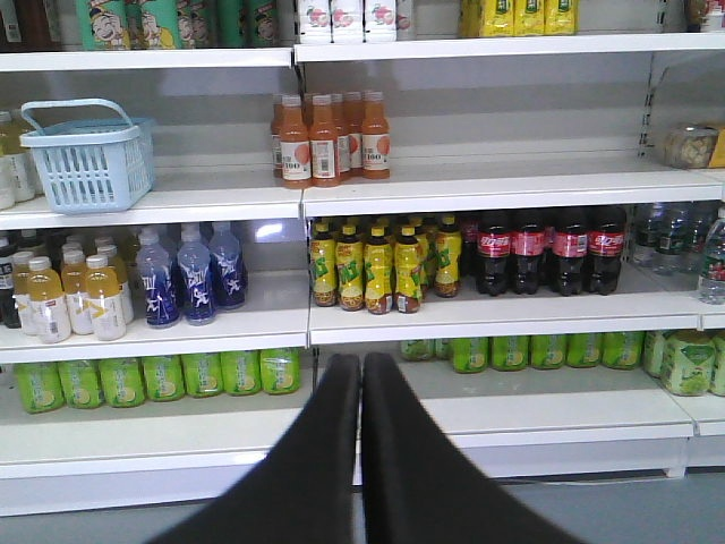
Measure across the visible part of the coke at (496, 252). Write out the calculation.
Physical size ≈ 7.5 cm
Edges: (477, 251), (508, 253)
Apparent size = √((508 − 477)² + (253 − 251)²) = 31 px
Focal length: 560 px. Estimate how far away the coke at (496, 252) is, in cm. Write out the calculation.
Distance from the camera = focal length × physical size / apparent size = 560 × 7.5 / 31 = 135.5 cm
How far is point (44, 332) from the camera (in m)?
1.204
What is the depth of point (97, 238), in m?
1.292
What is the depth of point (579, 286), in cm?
136.7
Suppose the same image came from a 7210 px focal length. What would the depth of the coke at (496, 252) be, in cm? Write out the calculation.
Distance from the camera = focal length × physical size / apparent size = 7210 × 7.5 / 31 = 1744.4 cm
